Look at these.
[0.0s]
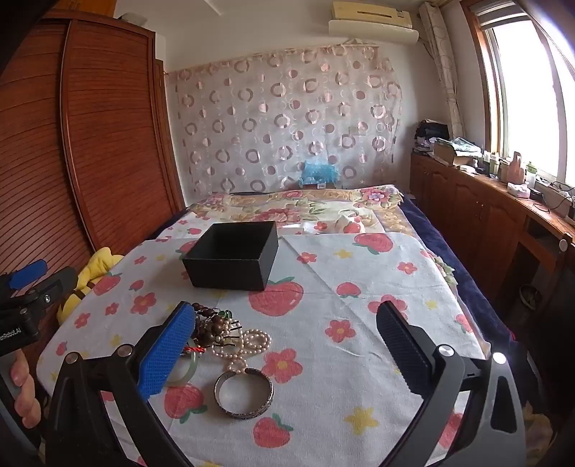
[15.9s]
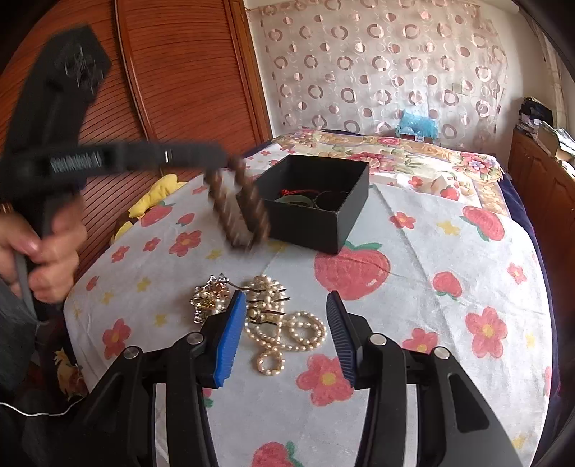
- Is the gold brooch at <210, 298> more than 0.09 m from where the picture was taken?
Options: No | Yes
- Yes
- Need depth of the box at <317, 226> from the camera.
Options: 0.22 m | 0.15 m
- 0.22 m
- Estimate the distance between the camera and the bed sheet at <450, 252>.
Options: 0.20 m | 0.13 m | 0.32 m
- 0.20 m
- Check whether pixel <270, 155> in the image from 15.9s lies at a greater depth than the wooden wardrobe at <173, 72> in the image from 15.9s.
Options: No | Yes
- Yes
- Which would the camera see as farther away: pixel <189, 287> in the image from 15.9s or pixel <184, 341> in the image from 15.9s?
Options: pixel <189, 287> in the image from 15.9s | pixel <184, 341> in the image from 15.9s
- pixel <189, 287> in the image from 15.9s
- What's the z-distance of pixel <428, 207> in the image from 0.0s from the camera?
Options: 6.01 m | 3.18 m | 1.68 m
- 1.68 m
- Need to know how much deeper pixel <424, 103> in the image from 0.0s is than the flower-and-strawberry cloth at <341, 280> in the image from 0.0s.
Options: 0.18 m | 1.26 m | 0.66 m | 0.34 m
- 1.26 m
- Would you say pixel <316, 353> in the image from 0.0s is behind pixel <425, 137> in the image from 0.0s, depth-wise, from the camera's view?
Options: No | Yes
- No
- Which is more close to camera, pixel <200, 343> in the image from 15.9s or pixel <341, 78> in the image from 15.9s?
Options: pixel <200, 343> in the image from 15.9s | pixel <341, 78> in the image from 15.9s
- pixel <200, 343> in the image from 15.9s
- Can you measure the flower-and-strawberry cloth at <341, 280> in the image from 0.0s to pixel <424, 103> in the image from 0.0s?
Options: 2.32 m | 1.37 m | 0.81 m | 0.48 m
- 2.32 m
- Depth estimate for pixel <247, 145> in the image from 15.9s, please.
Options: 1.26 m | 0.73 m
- 1.26 m
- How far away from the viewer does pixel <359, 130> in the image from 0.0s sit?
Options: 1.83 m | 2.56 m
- 1.83 m
